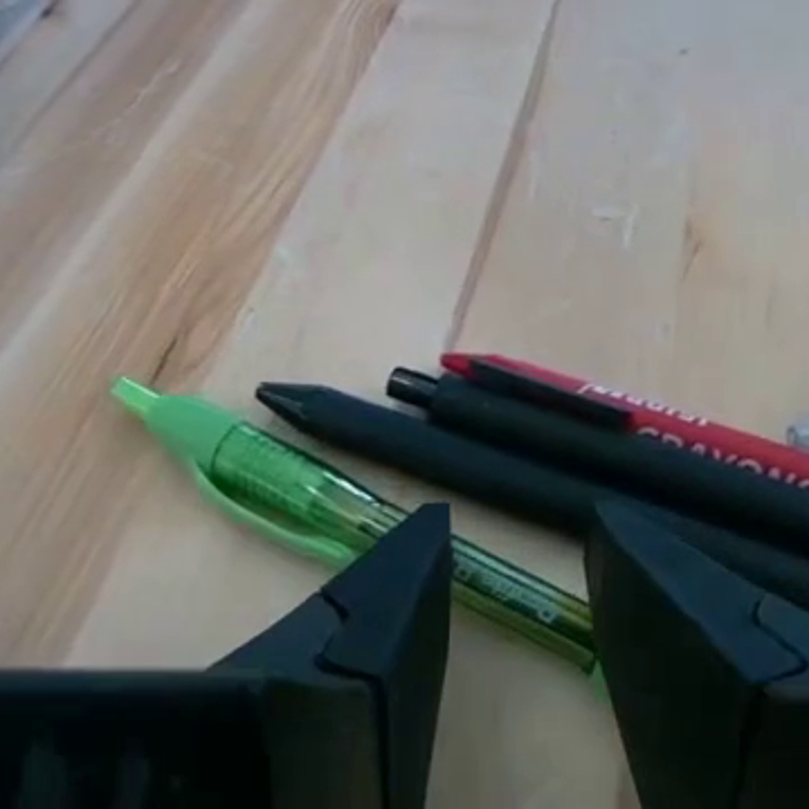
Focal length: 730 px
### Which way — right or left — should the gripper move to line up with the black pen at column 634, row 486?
right

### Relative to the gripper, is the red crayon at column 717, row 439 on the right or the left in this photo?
right

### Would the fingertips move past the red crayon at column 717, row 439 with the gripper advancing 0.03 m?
Yes.

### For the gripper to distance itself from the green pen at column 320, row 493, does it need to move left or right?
right

